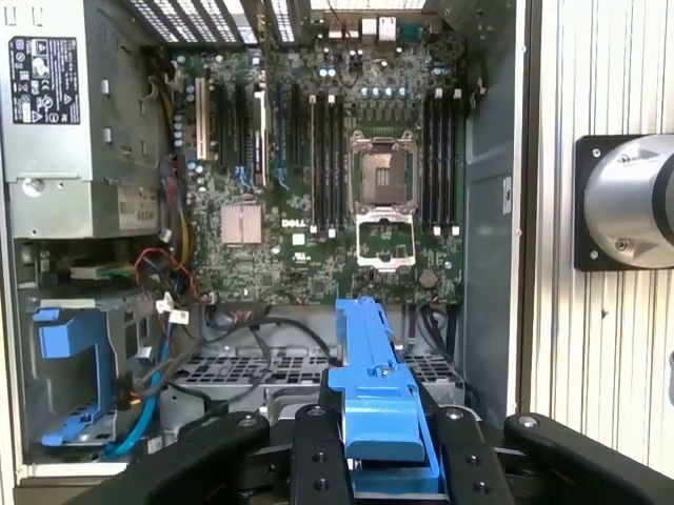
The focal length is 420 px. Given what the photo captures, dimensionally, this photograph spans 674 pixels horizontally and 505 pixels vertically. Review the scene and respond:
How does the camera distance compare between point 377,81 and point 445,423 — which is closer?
point 445,423

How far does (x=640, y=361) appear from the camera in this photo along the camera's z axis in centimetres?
51.6

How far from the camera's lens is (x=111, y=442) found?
349mm

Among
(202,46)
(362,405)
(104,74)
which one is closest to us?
(362,405)

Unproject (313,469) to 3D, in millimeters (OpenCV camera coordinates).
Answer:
(-5, 45, 87)

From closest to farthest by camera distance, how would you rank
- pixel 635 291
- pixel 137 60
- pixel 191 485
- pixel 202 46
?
pixel 191 485, pixel 137 60, pixel 202 46, pixel 635 291

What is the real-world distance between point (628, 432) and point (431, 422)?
55.8 cm

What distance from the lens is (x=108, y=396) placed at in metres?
0.391

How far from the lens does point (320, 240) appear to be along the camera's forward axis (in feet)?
1.525

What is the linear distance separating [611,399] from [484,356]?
0.245 metres

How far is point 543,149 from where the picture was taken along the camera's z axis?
0.496m

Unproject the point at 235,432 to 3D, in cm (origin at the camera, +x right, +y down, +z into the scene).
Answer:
(-2.5, 4.3, 10.2)

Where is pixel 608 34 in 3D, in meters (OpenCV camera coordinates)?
(0.315, -0.261, 0.478)

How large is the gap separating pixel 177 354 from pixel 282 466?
0.374 meters

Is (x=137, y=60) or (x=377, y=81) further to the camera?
(x=377, y=81)

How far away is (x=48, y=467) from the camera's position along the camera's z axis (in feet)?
1.087

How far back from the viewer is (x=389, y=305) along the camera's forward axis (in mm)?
490

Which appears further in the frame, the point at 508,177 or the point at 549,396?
the point at 549,396

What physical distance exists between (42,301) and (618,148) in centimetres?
60.3

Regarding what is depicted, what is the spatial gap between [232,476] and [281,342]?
0.402 meters

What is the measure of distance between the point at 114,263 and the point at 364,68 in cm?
33.4

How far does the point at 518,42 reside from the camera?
1.047 feet

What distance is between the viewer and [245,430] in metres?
0.103
